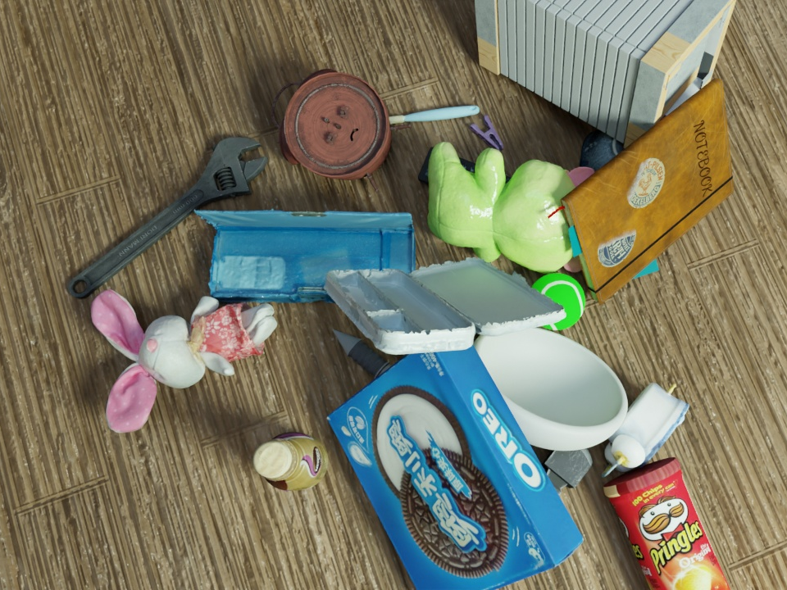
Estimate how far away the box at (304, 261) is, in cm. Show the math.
Edge pixels: (211, 257), (415, 255)
Real size ≈ 22.5 cm
Size in the image = √((415 - 211)² + (257 - 255)²) = 204 px
Focal length ≈ 750 px
Distance from the camera = focal length · real size / size in the image = 750 · 22.5 / 204 = 82.7 cm
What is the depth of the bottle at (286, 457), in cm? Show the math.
Edge pixels: (252, 461), (327, 461)
Real size ≈ 7.5 cm
Size in the image = 327 - 252 = 75 px
Distance from the camera = focal length · real size / size in the image = 750 · 7.5 / 75 = 75.0 cm
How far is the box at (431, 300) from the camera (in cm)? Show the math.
Edge pixels: (345, 314), (547, 297)
Real size ≈ 19.9 cm
Size in the image = √((547 - 345)² + (314 - 297)²) = 203 px
Distance from the camera = focal length · real size / size in the image = 750 · 19.9 / 203 = 73.5 cm
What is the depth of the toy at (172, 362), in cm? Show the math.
Edge pixels: (91, 318), (276, 319)
Real size ≈ 20.0 cm
Size in the image = √((276 - 91)² + (319 - 318)²) = 185 px
Distance from the camera = focal length · real size / size in the image = 750 · 20.0 / 185 = 81.1 cm
